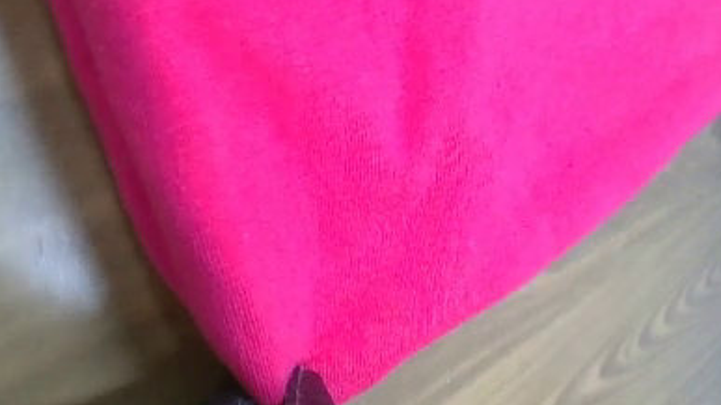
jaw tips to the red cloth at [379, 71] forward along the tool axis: 37 millimetres
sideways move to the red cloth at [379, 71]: Right: 20 millimetres
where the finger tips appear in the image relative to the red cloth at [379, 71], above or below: Below
